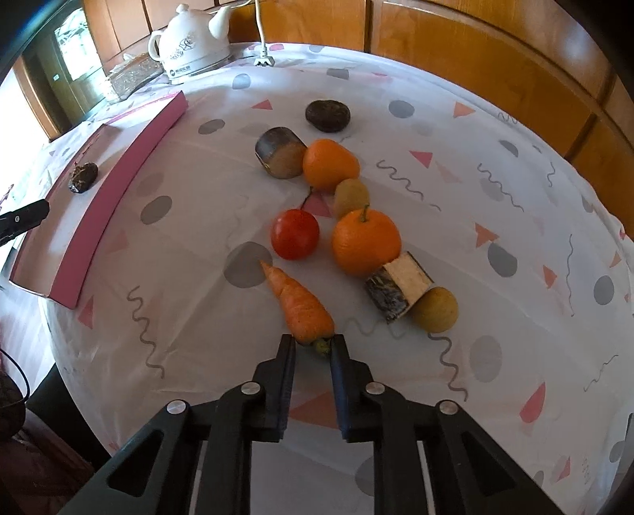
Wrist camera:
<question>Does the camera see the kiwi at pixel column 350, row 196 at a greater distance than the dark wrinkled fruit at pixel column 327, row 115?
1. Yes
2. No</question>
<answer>2</answer>
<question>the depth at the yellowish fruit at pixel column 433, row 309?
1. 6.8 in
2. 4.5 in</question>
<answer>2</answer>
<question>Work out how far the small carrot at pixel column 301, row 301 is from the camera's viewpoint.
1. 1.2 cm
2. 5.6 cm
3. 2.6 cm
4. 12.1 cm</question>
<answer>4</answer>
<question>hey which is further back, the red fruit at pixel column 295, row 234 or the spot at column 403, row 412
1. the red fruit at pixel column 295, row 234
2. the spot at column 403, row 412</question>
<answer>1</answer>
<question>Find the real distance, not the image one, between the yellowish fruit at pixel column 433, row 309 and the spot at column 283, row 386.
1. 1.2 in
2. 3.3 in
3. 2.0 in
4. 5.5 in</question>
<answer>2</answer>
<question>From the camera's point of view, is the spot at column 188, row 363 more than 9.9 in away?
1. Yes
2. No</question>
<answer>2</answer>
